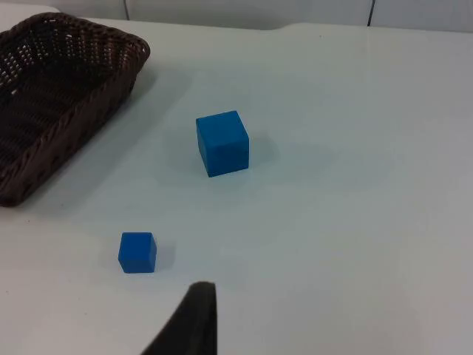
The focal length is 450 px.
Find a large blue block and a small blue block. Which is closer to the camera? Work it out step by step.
Large blue block: at (222, 143), depth ~ 48.5 cm
Small blue block: at (137, 252), depth ~ 42.4 cm
Compare the depths: 42.4 < 48.5
Closer to the camera: small blue block
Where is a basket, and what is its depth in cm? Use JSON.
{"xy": [44, 140], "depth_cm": 46.7}
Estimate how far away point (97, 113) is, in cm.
53.7
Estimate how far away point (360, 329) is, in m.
0.401
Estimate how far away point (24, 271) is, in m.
0.447
